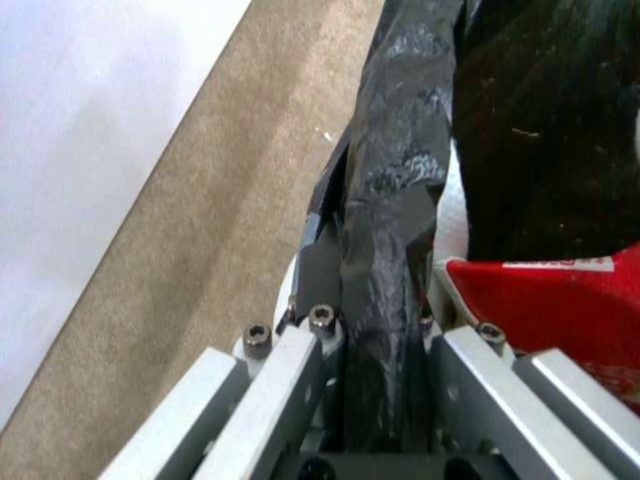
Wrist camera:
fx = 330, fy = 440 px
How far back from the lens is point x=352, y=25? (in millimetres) Approximately 674 millimetres.
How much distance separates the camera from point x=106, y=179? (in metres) 0.399 metres, roughly.
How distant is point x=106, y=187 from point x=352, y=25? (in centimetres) They're about 51.3 centimetres apart.
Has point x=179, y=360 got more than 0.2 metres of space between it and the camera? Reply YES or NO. YES
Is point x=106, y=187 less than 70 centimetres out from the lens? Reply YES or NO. YES
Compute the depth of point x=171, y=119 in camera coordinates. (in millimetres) Maybe 487 millimetres.
